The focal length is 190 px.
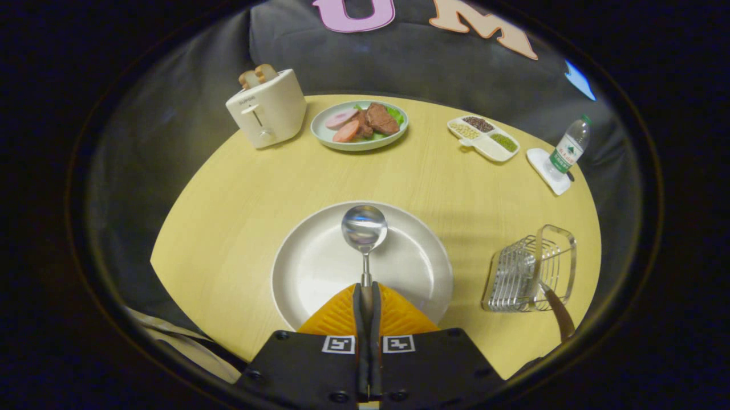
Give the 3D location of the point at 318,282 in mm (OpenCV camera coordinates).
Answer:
(-64, 101, 216)

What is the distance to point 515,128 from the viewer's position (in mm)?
385

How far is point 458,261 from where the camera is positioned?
8.98 inches

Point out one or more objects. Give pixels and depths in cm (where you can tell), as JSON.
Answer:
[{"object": "pale wood-grain bench", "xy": [228, 217], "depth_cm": 28.6}, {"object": "spoon", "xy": [364, 229]}, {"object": "dark-handled utensil", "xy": [556, 308]}, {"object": "wire cutlery holder", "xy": [527, 273]}, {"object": "white plate", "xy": [308, 267], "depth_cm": 22.3}, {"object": "cream toaster", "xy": [268, 109], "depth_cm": 28.1}]

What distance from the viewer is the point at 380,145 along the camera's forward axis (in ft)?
1.076

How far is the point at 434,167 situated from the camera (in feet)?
1.037

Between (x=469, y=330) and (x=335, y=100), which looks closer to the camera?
(x=469, y=330)

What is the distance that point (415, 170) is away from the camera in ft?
1.030

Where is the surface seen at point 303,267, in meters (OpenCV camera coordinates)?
(-0.085, 0.083, 0.223)

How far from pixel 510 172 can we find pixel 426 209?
0.227m

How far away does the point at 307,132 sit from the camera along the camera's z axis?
0.398 metres

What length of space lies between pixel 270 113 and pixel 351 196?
26.9 cm

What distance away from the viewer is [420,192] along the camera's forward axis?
291 millimetres

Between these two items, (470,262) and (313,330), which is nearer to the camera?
(313,330)

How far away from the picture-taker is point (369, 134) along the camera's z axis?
13.45 inches

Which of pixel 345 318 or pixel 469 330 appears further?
pixel 469 330

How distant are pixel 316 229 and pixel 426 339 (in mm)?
209

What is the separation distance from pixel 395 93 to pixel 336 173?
467 mm
